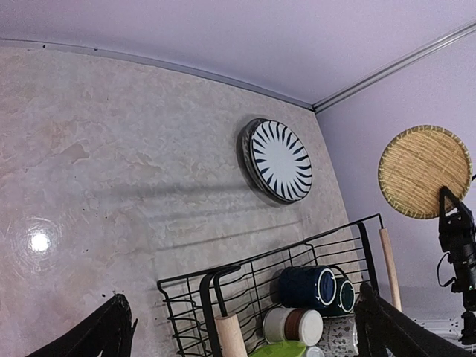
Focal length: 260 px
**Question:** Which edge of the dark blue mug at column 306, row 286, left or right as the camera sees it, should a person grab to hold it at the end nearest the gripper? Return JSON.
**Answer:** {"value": "left"}

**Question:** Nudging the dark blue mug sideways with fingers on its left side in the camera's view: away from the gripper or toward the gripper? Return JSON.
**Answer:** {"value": "away from the gripper"}

